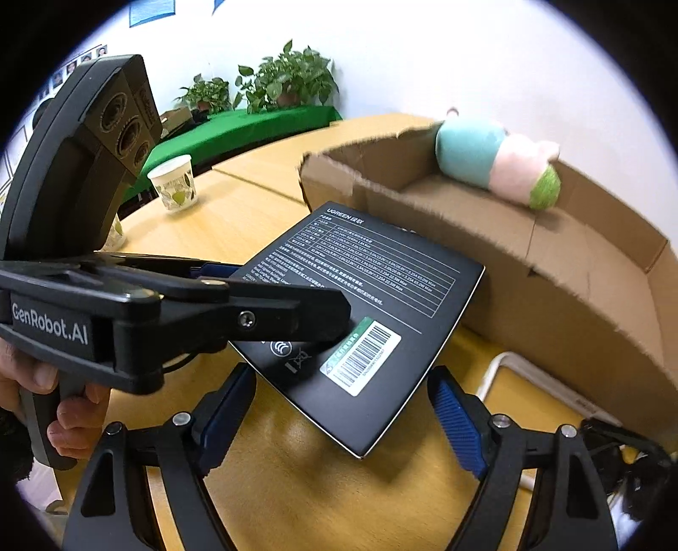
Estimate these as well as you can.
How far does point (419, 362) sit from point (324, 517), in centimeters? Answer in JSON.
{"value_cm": 10.0}
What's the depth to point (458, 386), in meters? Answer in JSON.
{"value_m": 0.093}
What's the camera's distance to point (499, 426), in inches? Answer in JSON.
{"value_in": 2.6}
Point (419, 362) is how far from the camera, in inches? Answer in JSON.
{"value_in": 3.6}
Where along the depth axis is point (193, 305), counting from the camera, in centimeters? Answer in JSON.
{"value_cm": 6.6}
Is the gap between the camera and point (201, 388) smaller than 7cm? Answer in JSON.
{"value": false}
